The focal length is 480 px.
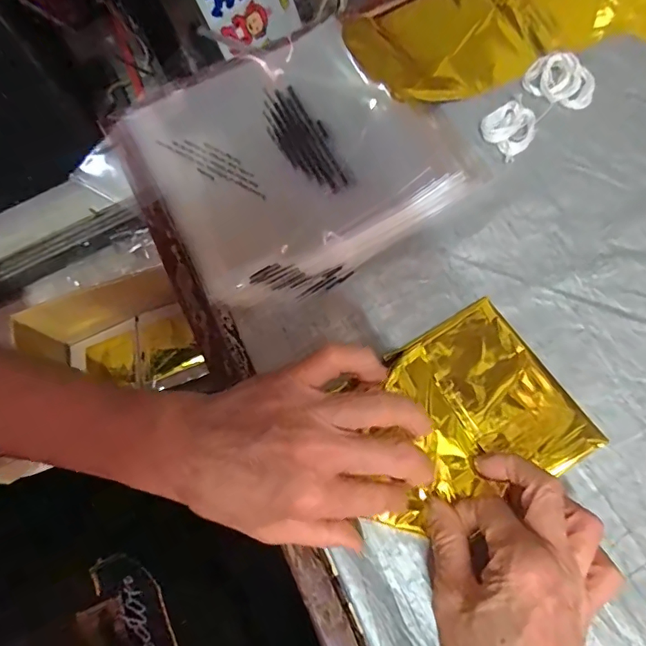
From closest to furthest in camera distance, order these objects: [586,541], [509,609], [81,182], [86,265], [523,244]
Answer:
[509,609], [586,541], [523,244], [81,182], [86,265]

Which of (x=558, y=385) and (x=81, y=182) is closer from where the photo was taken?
(x=558, y=385)

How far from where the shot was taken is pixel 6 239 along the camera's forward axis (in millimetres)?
1087

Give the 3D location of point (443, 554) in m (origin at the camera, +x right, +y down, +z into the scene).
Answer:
(0.072, 0.137, 0.280)

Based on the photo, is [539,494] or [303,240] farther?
[303,240]

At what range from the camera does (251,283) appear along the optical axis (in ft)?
1.206

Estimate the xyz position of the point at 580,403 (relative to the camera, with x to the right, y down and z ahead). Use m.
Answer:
(0.183, 0.057, 0.338)

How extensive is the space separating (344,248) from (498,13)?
0.287m

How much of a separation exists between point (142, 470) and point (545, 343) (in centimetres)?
28.8

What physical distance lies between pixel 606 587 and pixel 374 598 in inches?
5.32

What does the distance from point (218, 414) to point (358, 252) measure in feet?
0.597

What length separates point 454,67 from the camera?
0.443m

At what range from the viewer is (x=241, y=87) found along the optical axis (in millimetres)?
433

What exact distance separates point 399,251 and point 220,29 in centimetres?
84.4

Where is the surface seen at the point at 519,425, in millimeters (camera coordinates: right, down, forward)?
(138, 72, 334)

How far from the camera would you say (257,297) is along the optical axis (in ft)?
1.209

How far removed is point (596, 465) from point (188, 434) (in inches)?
10.62

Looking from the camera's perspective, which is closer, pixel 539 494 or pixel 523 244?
pixel 539 494

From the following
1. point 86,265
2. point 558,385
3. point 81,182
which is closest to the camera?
point 558,385

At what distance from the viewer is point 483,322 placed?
358mm

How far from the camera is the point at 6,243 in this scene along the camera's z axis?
1.090 m

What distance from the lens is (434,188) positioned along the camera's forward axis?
0.374m

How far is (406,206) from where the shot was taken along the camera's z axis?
0.378 m
